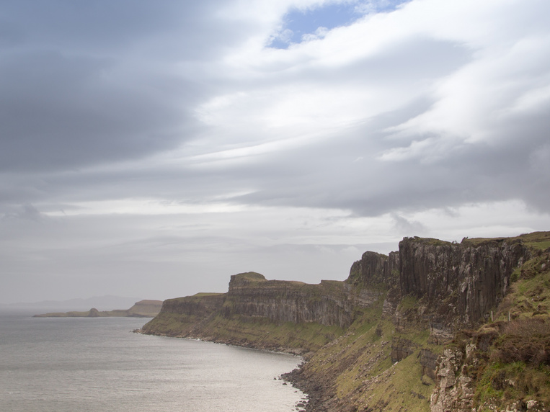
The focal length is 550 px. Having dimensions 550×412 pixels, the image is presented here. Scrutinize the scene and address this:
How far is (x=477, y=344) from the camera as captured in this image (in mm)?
36759

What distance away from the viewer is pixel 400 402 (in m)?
77.1

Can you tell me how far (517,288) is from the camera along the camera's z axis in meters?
66.0

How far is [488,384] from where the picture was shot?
32399mm

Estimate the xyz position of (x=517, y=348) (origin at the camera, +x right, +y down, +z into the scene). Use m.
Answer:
(13.39, 7.89, 31.88)

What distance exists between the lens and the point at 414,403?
74.6m

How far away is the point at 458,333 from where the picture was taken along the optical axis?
41884mm

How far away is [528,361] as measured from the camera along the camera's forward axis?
1216 inches

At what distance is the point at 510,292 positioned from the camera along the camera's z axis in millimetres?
69000

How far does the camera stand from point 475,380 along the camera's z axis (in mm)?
34682
